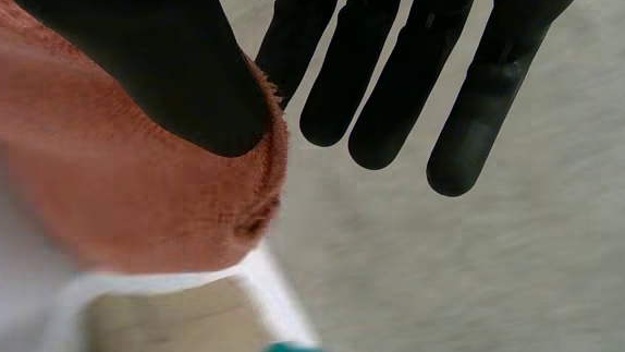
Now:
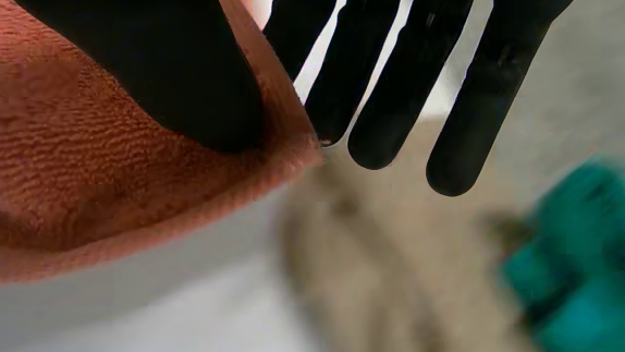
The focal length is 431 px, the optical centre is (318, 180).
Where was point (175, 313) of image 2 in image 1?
out of view
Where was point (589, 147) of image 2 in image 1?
[363, 270]
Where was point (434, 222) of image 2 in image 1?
out of view
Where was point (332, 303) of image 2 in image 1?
out of view
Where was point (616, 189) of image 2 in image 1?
out of view
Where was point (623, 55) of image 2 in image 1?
[372, 201]
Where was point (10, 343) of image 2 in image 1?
out of view
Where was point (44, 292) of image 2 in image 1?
out of view
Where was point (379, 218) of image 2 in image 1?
out of view
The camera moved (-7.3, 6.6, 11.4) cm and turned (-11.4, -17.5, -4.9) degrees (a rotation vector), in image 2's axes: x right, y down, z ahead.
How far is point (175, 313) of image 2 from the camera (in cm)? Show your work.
Same point in image 1: out of view, so can't triangulate
Estimated depth ≈ 19.9 cm
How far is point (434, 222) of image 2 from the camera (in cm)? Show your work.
Same point in image 1: out of view, so can't triangulate
Estimated depth ≈ 24.4 cm
